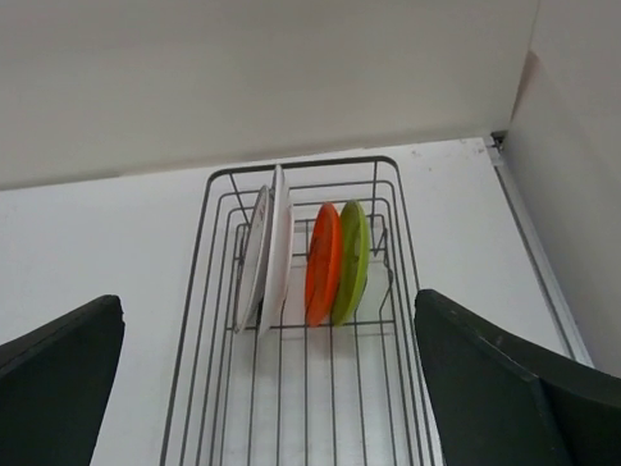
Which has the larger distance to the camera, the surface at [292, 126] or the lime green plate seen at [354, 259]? Of the surface at [292, 126] and the lime green plate seen at [354, 259], the camera is farther from the surface at [292, 126].
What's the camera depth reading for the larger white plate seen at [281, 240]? The estimated depth of the larger white plate seen at [281, 240] from the camera is 19.9 in.
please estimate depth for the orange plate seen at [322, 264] Relative to the camera, the orange plate seen at [322, 264] sits at a depth of 22.0 in.
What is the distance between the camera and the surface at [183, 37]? The surface at [183, 37] lies at roughly 26.7 in from the camera.
